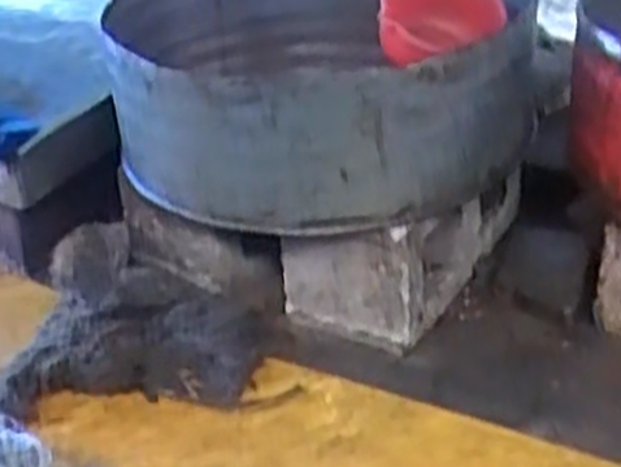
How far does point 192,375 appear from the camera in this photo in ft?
3.95

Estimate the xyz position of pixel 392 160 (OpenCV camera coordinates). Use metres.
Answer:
(0.089, -0.079, 1.089)

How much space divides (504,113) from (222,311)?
0.43m

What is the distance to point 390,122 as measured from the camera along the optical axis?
1.07 meters

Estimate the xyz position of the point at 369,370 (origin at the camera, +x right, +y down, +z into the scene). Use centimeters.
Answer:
(7.1, 16.4, 120.8)

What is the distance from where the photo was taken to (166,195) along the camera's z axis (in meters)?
1.24

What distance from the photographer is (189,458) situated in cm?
110.4

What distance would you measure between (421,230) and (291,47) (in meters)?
0.44

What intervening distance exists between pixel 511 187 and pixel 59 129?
2.032ft

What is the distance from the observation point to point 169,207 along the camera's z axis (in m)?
1.25

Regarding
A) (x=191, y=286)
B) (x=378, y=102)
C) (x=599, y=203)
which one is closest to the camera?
(x=378, y=102)

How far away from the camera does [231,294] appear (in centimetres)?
135.6

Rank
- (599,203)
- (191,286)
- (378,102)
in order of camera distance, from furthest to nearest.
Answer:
(191,286) > (599,203) > (378,102)

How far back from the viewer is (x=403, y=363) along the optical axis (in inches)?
47.56

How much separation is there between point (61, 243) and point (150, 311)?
0.23 m

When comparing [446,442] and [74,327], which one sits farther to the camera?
[74,327]

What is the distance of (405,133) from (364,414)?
31.6cm

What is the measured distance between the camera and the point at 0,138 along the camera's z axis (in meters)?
1.36

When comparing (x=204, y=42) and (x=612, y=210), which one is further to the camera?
(x=204, y=42)

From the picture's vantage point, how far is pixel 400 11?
1327mm

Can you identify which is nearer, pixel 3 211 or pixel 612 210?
pixel 612 210

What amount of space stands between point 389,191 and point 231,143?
0.18m

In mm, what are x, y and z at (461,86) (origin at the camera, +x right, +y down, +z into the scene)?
(165, -160, 1095)
